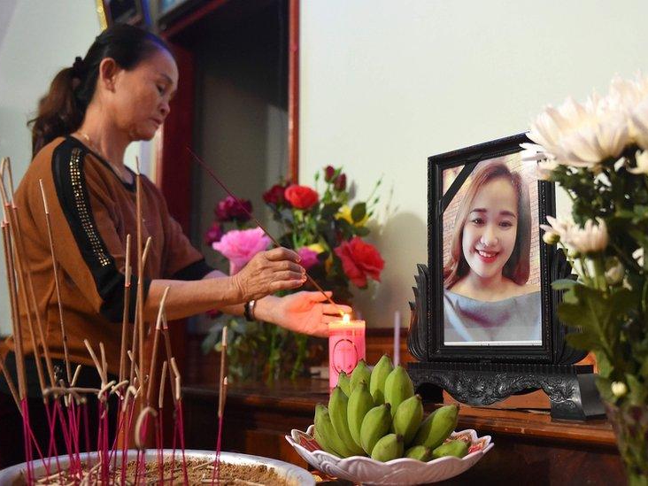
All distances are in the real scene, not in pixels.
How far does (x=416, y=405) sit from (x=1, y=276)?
3.46 m

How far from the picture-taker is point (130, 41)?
137 centimetres

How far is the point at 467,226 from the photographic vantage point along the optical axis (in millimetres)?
995

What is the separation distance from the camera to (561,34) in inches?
48.3

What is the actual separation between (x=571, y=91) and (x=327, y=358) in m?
0.79

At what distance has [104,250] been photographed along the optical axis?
1.12 metres

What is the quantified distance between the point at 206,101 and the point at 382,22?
1221 mm

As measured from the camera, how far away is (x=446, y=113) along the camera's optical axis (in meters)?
1.43

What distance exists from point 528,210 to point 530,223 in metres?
0.02

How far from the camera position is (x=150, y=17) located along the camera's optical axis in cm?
257

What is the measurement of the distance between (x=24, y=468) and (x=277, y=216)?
3.16 ft

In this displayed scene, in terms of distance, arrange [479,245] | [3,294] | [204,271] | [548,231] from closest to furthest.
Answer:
[548,231] < [479,245] < [204,271] < [3,294]

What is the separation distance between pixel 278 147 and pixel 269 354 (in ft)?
4.41

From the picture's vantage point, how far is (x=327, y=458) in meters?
0.69

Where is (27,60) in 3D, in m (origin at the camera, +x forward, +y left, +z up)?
(3.62, 1.54, 0.95)

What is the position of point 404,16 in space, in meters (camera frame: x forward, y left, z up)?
(1.56, -0.18, 0.52)

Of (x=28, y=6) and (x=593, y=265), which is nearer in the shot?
(x=593, y=265)

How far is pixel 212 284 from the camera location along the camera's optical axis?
115cm

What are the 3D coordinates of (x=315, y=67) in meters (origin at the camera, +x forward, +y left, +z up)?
(1.80, 0.02, 0.46)

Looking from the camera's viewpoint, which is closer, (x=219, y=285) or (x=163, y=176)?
(x=219, y=285)

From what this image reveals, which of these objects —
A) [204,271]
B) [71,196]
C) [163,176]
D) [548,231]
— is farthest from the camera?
[163,176]

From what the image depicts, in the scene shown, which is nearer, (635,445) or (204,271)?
(635,445)

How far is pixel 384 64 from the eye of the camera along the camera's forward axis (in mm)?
1592
